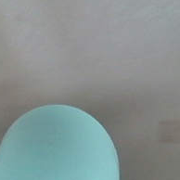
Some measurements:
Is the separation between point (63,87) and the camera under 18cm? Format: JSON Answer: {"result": false}
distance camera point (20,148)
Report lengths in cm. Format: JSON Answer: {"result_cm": 15.8}
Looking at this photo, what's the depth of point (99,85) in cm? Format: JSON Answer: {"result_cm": 37.9}
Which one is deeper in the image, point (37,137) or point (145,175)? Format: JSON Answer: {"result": "point (145,175)"}
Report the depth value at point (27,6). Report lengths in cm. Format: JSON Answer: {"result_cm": 37.2}
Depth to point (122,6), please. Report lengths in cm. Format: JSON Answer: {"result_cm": 36.8}
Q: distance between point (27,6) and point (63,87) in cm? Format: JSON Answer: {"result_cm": 9.4}
